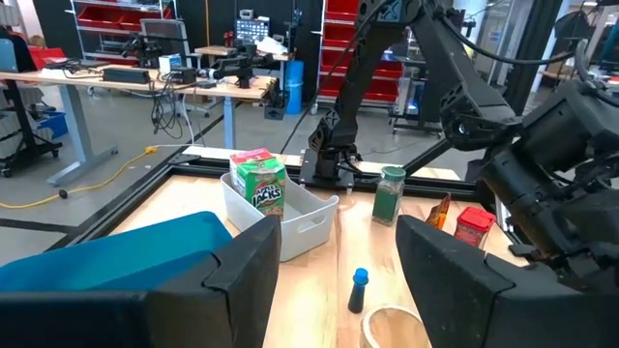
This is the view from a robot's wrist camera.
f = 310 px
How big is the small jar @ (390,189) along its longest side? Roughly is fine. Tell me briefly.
Roughly 11 centimeters.
